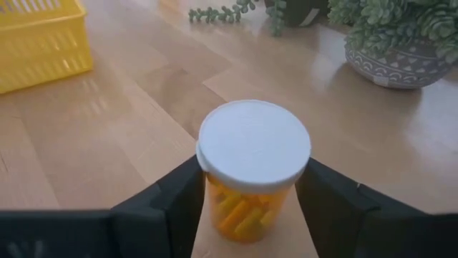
[request] displacement to the yellow basket at (45, 53), fingertip origin, gripper axes
(Unit: meters)
[reply] Measured from the fingertips in the gripper frame, the yellow basket at (45, 53) lies 0.166 m to the left, 0.046 m up and 0.109 m forward.
[request] From the wrist camera view, how far is the white cap at (253, 147) from the fingertips in meters?
[reply] Distance from the claw tips to the white cap at (253, 147) is estimated at 0.025 m.
